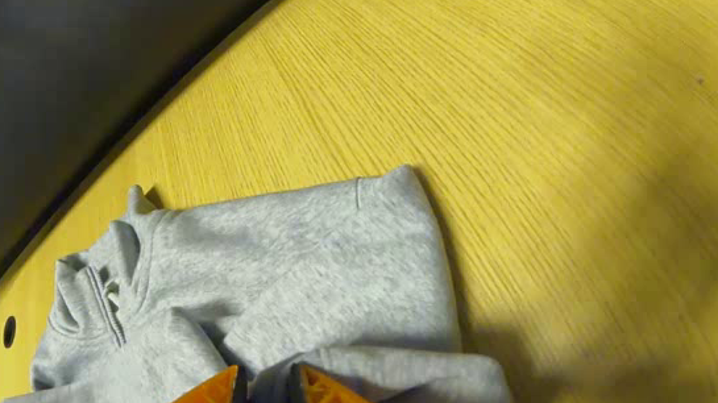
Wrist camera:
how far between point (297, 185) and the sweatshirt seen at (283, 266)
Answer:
They're about 6.9cm apart.
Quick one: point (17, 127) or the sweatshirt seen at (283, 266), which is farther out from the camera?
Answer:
My answer is point (17, 127).
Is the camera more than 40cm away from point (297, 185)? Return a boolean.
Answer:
false
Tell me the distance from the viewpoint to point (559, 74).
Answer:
The depth is 21.1cm.
